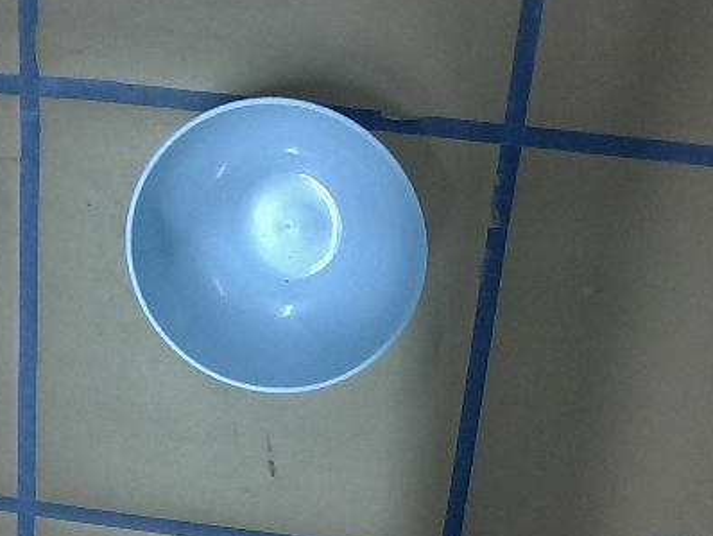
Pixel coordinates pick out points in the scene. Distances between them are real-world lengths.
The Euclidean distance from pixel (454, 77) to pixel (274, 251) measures 12.3 centimeters.
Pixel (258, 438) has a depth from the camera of 45.4 centimeters.
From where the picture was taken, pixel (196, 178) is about 39.1 centimeters away.
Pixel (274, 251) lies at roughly 42.0 centimeters from the camera.
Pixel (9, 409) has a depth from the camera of 45.5 centimeters.
